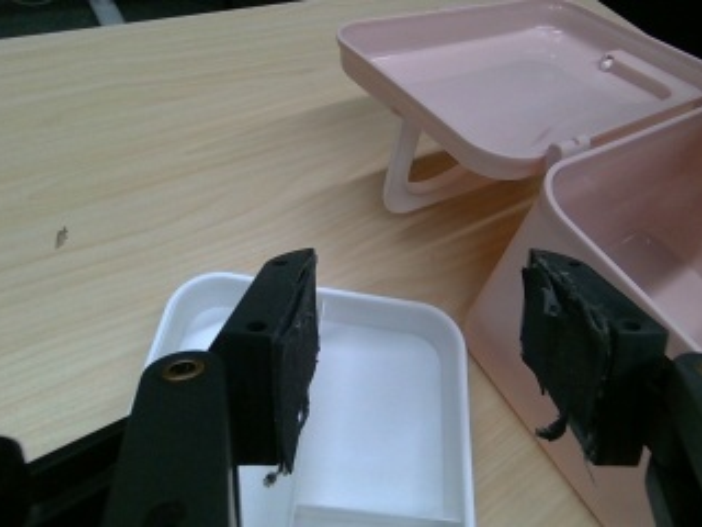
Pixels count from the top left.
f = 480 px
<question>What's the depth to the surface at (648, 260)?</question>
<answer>342 mm.</answer>
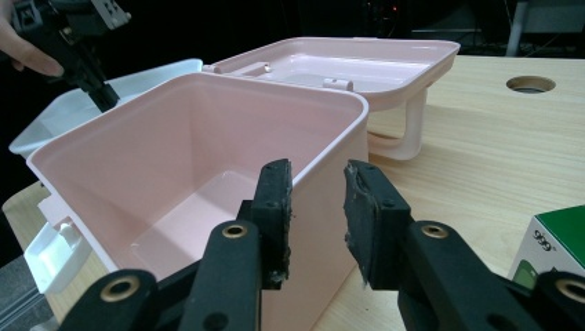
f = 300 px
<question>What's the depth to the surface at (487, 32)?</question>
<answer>1764 mm.</answer>
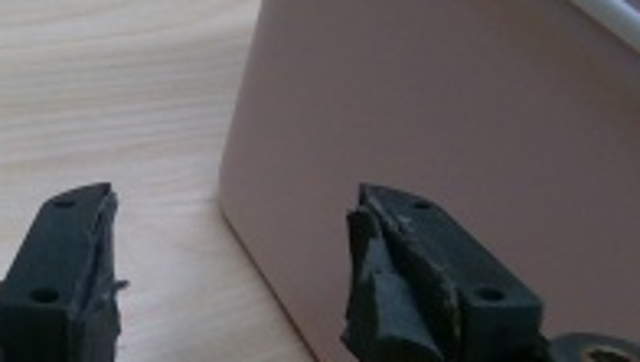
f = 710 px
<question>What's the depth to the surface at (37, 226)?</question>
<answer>87 mm.</answer>
